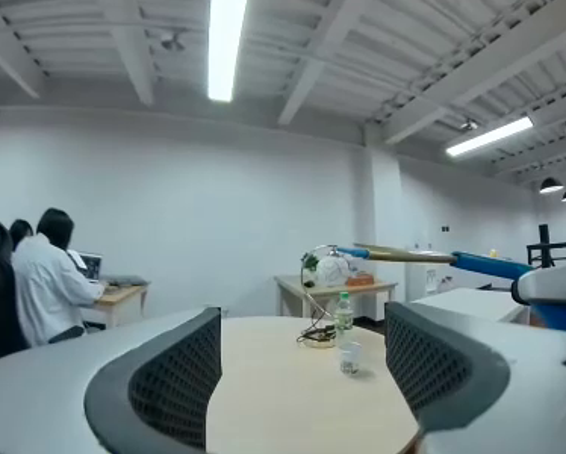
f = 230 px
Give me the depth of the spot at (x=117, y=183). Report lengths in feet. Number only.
7.7
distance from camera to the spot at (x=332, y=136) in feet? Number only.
10.0
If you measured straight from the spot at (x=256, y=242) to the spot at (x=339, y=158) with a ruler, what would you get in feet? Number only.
5.5
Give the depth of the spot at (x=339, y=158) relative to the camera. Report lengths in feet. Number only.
10.3
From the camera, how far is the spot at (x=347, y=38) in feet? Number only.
5.3
